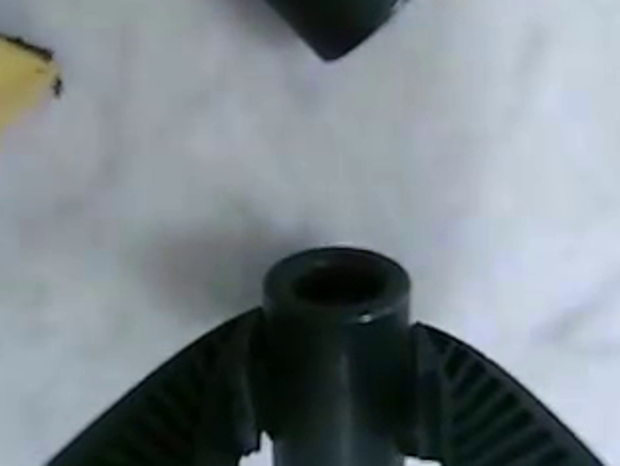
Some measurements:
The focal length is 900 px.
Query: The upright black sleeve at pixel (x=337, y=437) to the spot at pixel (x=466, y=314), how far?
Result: 0.030 m.
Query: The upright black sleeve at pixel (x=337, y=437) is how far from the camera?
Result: 0.111 m.
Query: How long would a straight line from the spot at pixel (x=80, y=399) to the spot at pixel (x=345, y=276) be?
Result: 0.044 m.
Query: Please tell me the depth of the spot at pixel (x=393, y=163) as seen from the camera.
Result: 0.121 m.
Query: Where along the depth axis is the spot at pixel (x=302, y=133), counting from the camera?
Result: 0.119 m.
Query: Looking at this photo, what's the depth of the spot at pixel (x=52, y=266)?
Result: 0.123 m.
